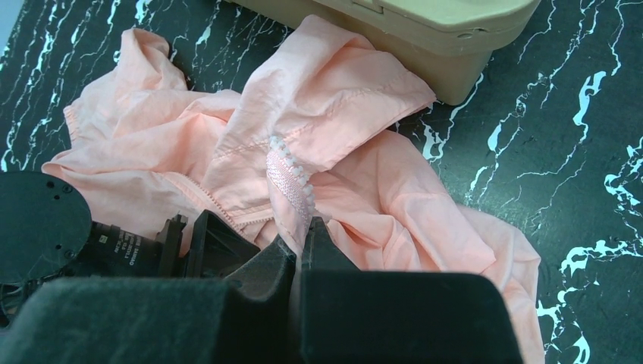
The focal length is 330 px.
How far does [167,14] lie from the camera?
17.65 inches

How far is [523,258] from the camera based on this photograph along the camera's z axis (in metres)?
0.28

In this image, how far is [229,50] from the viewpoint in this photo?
1.348ft

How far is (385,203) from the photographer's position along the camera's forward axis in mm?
303

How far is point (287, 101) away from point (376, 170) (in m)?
0.11

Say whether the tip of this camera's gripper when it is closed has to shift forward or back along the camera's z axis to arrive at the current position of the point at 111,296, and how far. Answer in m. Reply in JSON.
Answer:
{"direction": "back", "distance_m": 0.116}

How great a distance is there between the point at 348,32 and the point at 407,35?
0.10m

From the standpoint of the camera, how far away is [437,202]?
287 mm

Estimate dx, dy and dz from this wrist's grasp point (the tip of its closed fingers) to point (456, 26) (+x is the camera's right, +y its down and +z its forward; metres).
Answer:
(0.070, -0.091, 0.001)

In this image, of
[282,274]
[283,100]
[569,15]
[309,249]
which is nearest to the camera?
[282,274]

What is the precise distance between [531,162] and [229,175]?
0.28 m

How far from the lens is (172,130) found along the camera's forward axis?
0.34 m

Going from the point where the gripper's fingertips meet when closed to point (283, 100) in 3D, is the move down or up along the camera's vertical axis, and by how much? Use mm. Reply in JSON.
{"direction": "up", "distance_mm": 83}

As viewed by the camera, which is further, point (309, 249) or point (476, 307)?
point (309, 249)

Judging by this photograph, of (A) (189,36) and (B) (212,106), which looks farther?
(A) (189,36)

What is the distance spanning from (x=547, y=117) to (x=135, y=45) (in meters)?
0.45

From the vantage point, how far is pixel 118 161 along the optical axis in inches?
12.69

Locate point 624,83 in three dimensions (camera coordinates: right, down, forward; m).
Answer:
(0.263, -0.088, 0.284)

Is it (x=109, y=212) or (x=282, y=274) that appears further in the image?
(x=109, y=212)

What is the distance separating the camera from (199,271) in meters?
0.26

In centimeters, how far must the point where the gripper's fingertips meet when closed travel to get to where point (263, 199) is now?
16.3

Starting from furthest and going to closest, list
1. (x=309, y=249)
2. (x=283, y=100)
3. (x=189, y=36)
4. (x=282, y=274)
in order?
(x=189, y=36), (x=283, y=100), (x=309, y=249), (x=282, y=274)

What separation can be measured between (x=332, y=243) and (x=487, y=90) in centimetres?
28.4

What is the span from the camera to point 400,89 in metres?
0.27

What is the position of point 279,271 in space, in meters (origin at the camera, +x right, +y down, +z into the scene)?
(-0.011, 0.022, 0.084)

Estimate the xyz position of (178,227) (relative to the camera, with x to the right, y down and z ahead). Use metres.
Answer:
(-0.123, 0.036, 0.280)

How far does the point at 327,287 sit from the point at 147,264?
263 millimetres
